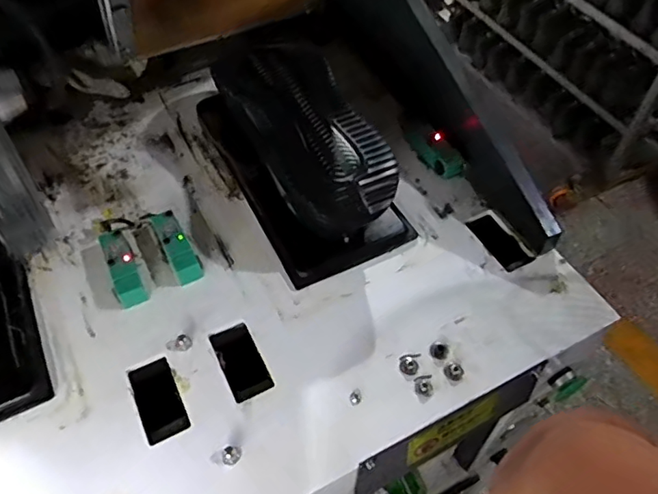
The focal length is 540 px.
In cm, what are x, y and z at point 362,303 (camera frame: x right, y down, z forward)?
(3.4, 5.7, 55.1)

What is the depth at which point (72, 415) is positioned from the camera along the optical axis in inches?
19.09

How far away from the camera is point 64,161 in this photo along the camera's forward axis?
0.681 meters

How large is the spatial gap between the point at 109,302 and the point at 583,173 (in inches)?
79.69

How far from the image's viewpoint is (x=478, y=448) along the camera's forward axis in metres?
0.840

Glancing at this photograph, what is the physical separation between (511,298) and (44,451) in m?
0.459

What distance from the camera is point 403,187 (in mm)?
647

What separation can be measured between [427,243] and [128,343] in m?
0.328

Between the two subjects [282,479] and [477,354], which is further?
[477,354]

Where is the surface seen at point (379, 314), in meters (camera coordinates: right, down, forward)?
(0.051, 0.067, 0.544)

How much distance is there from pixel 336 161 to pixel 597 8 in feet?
5.283

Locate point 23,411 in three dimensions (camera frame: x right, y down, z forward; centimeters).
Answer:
(-27.2, 14.7, 48.5)

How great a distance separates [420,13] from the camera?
62.6cm

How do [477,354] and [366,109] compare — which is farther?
[366,109]

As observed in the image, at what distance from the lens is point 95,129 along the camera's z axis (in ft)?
2.367

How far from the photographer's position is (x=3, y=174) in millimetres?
301

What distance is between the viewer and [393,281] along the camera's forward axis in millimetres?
573

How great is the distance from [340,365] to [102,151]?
0.418 meters

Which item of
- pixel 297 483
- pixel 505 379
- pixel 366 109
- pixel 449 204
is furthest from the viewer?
pixel 366 109

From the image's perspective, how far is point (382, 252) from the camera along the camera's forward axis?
594mm

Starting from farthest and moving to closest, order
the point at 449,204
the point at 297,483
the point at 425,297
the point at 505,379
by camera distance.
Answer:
1. the point at 449,204
2. the point at 425,297
3. the point at 505,379
4. the point at 297,483

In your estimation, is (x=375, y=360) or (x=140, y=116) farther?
(x=140, y=116)

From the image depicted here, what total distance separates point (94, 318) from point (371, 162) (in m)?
0.318
